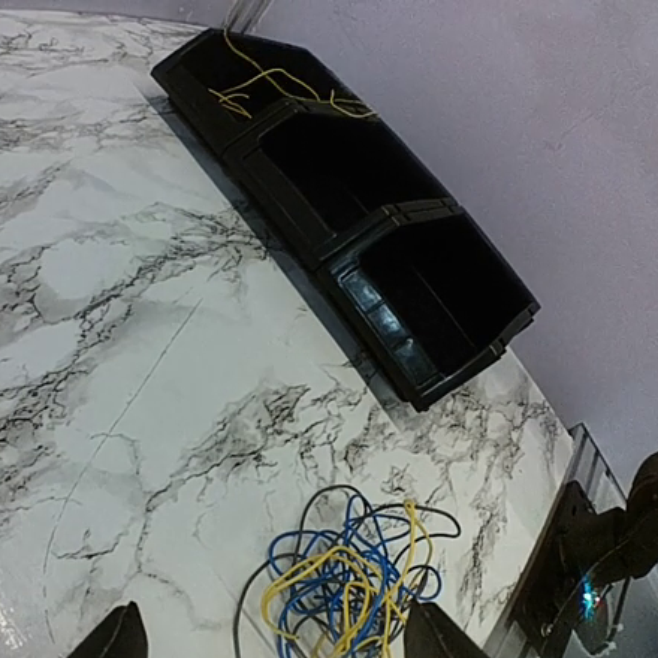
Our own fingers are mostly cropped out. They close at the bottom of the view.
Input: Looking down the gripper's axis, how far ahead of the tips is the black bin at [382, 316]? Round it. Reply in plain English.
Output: Along the gripper's pointing direction, the black bin at [382, 316] lies ahead of the fingertips by 26 centimeters.
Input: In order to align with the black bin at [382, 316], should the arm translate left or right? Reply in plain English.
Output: To grasp the black bin at [382, 316], the jaws have to slide right.
